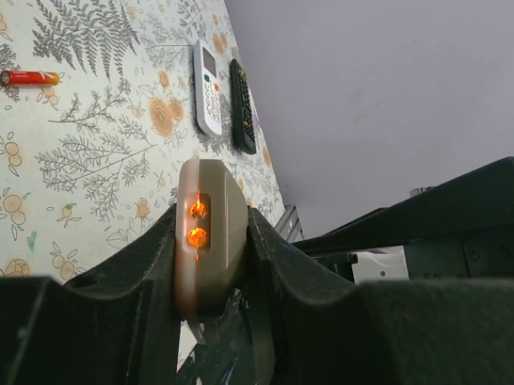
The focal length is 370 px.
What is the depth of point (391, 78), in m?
0.702
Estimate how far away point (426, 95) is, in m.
0.686
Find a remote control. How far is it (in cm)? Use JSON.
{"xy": [204, 62], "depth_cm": 51.6}
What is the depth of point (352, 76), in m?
0.725
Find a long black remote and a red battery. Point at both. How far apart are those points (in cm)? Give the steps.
Long black remote: pixel (244, 141), depth ≈ 58.7 cm
Red battery: pixel (10, 76), depth ≈ 24.2 cm
Gap across the image ≈ 17.8 cm
Depth gap = 58.7 - 24.2 = 34.5 cm
Straight-line distance = √(gap across the image² + depth gap²) = √(17.8² + 34.5²) = 38.8 cm
